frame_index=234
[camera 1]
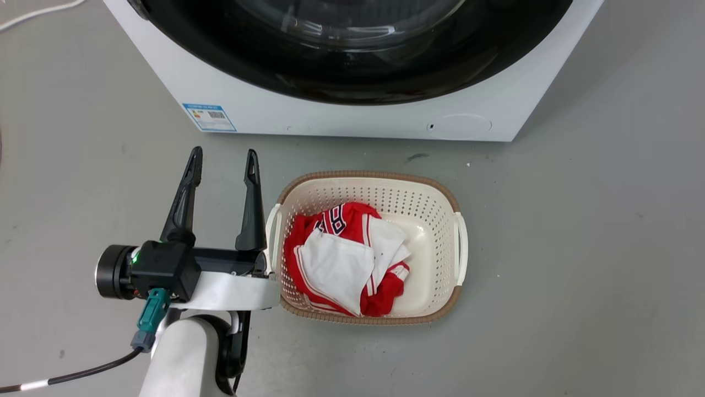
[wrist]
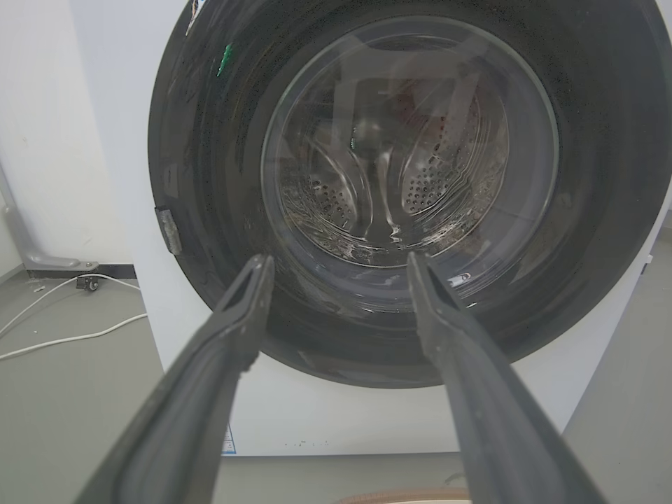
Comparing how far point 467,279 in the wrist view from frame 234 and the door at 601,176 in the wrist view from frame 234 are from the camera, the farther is point 467,279 in the wrist view from frame 234.
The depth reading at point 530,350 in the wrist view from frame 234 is 40 centimetres.
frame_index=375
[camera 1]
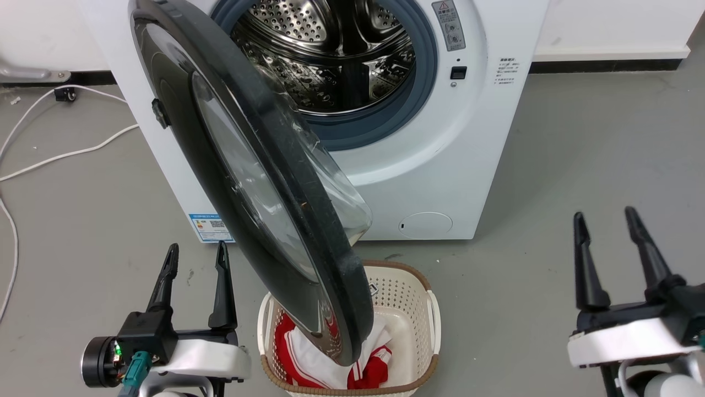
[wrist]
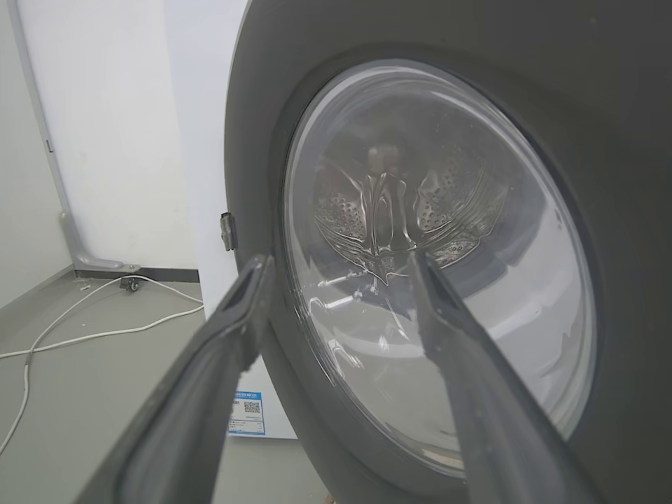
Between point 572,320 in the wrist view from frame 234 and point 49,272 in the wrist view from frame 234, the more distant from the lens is point 49,272 in the wrist view from frame 234.
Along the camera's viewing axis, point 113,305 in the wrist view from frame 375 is 109 centimetres out.
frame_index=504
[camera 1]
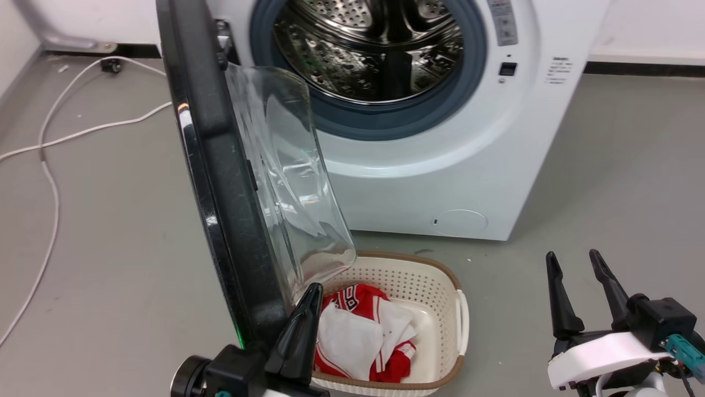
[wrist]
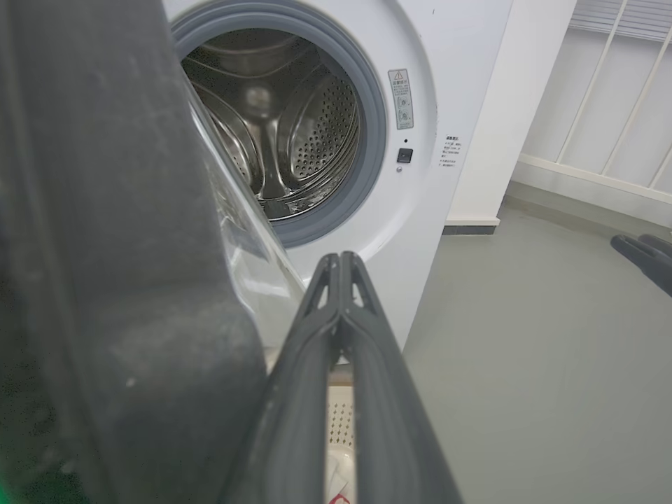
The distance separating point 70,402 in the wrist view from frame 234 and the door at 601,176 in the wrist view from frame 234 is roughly 97 centimetres.
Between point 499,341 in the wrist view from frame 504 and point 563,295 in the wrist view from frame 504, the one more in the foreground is point 499,341 in the wrist view from frame 504.
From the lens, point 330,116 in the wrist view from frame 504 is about 87 centimetres away.
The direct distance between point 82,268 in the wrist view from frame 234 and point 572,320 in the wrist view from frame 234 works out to 123 centimetres.
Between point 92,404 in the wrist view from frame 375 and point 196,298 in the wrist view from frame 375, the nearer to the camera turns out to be point 92,404 in the wrist view from frame 375.
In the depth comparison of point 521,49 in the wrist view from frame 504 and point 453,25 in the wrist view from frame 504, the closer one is point 453,25 in the wrist view from frame 504.
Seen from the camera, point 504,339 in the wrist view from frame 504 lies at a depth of 90 centimetres.
